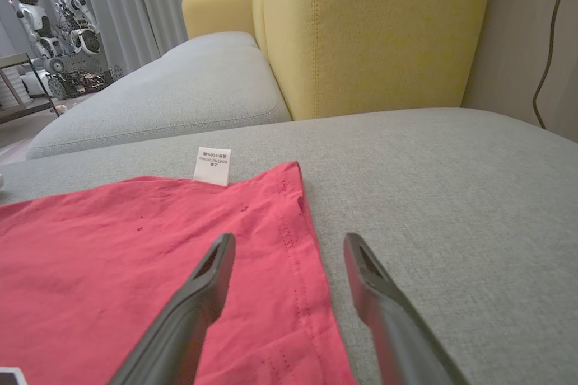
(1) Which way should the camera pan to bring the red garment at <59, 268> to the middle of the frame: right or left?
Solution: Left.
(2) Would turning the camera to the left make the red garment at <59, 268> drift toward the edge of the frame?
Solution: No.
